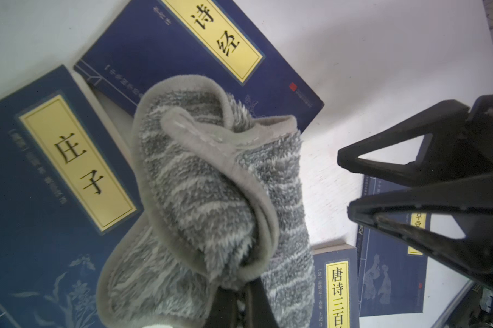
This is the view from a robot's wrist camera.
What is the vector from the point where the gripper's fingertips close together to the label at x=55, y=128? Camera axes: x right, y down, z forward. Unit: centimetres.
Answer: (-13.0, -7.2, 3.2)
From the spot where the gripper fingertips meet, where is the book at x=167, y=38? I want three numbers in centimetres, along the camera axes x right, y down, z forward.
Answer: (-6.6, -15.1, 6.4)
